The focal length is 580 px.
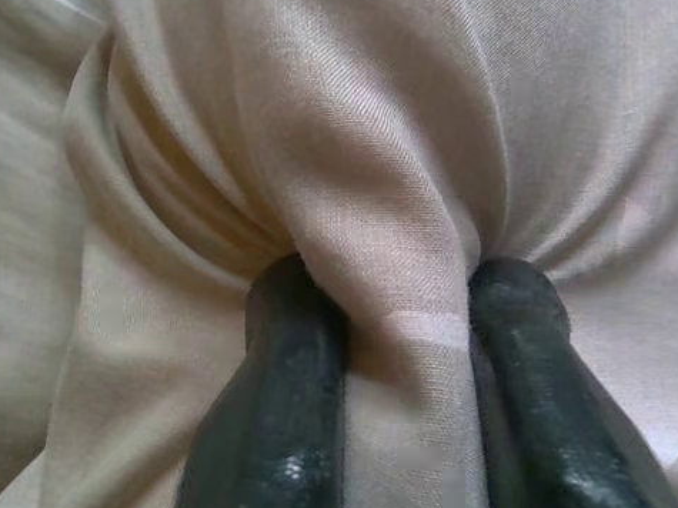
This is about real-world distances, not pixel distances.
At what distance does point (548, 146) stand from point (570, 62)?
0.012 meters

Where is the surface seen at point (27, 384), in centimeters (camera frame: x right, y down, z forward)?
(-6.1, 2.6, 11.3)

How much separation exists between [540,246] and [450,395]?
0.039m

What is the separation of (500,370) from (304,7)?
0.152 feet

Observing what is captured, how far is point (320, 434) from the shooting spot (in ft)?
0.188

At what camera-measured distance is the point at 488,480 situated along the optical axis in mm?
62

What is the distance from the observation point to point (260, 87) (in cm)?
6.6

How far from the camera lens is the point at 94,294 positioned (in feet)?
0.365

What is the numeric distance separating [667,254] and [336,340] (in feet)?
0.223

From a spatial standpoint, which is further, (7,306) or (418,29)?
(7,306)

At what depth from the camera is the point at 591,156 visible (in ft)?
0.290

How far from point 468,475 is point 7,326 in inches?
3.82

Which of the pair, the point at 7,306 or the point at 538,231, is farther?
the point at 7,306

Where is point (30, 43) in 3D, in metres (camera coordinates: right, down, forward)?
(-0.068, -0.046, 0.128)

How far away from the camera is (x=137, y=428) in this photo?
0.320 ft

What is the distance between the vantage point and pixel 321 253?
0.068 m

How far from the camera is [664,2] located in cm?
9.1

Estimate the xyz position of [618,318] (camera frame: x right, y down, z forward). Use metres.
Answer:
(0.050, 0.012, 0.101)

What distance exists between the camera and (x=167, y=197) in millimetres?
99

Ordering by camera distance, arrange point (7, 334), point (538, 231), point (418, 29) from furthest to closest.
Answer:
point (7, 334) → point (538, 231) → point (418, 29)

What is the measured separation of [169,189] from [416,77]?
5.0cm

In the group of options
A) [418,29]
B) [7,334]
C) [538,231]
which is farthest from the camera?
[7,334]
